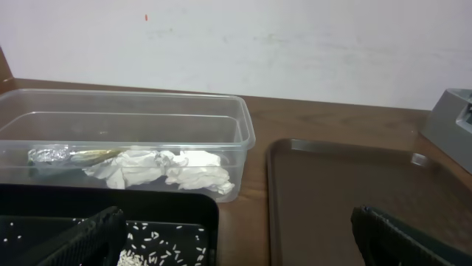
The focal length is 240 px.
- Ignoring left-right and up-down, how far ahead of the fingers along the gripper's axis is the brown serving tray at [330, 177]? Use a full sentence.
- The approach-axis offset between the TCP and the brown serving tray at [330, 177] is 24cm.
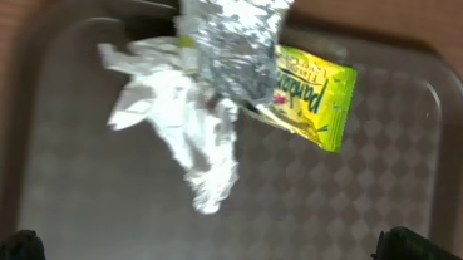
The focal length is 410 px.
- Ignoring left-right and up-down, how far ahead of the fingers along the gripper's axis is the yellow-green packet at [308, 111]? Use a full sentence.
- The approach-axis offset between the TCP and the yellow-green packet at [308, 111] is 16cm.
